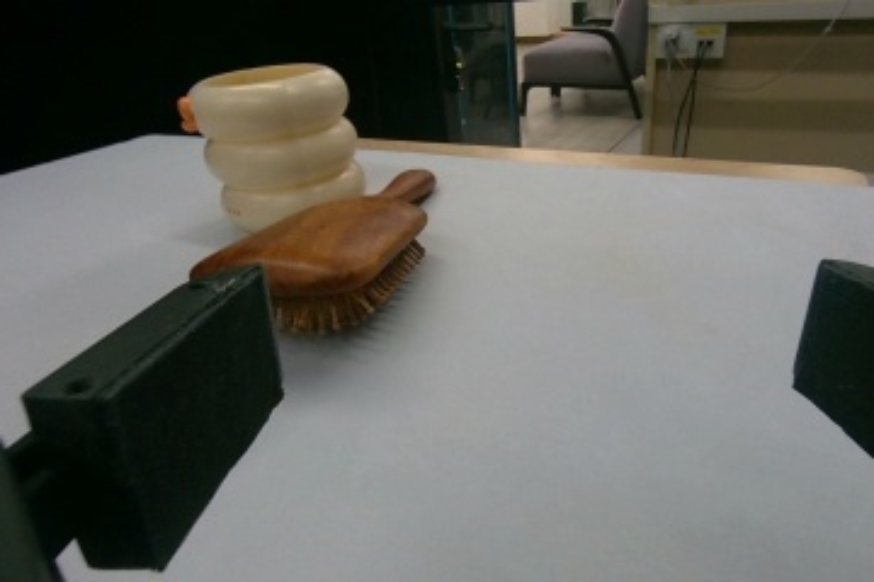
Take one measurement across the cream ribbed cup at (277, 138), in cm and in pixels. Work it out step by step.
True size ≈ 9.7 cm
Opposite edges: (207, 163), (344, 115)
Size in pixels = √((344 − 207)² + (163 − 115)²) = 145 px
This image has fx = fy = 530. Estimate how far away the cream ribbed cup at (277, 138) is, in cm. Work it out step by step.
Distance = focal length × true size / size in pixels = 530 × 9.7 / 145 = 35.5 cm
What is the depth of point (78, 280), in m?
0.335
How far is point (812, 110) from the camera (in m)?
1.314
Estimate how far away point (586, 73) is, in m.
3.432
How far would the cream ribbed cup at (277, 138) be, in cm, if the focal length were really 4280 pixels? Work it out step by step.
Distance = focal length × true size / size in pixels = 4280 × 9.7 / 145 = 286.3 cm
